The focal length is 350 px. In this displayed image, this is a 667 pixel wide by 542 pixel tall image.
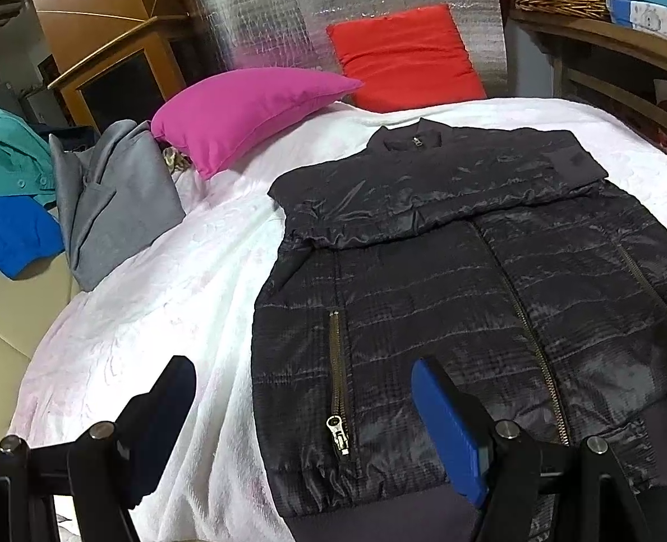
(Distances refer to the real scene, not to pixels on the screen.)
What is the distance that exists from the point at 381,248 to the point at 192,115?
1.522 ft

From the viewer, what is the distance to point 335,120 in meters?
0.697

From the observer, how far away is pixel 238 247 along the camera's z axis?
0.480 meters

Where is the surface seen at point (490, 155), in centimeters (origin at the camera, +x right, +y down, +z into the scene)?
(22.2, -15.9, 42.8)

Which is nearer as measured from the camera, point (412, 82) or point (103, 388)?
point (103, 388)

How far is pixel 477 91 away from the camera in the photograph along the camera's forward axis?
2.764 feet

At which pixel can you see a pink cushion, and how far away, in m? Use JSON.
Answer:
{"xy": [245, 109], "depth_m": 0.564}

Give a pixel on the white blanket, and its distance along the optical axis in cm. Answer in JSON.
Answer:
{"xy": [166, 287], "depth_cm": 46.6}

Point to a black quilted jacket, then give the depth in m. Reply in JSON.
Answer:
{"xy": [481, 287], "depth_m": 0.300}

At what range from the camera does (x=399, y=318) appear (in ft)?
0.982

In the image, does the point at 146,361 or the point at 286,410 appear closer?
the point at 286,410

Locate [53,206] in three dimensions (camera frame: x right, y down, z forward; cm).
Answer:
(-57.8, -13.6, 53.0)

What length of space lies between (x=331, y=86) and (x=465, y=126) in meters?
0.283

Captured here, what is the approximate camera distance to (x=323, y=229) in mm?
406

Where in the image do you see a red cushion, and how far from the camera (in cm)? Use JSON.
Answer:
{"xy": [408, 53], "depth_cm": 84.4}

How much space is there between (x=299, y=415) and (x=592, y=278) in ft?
1.010

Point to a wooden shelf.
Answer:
(649, 46)

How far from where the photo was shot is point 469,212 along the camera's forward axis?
1.232 ft

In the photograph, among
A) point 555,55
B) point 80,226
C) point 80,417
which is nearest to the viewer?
point 80,417

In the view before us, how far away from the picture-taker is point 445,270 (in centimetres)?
33.1

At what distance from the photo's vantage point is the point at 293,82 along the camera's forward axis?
615 millimetres

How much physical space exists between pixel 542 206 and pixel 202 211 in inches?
23.24
